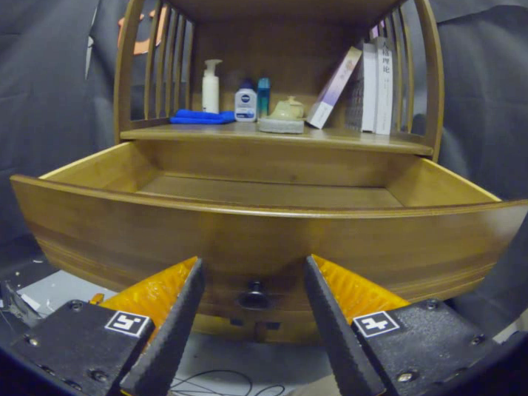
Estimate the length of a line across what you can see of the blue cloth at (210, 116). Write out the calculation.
Real size ≈ 15.8 cm
Opposite edges: (172, 116), (234, 117)
Apparent size = √((234 − 172)² + (117 − 116)²) = 62 px
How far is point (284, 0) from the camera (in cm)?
43.4
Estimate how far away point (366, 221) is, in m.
0.124
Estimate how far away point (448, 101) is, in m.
0.714
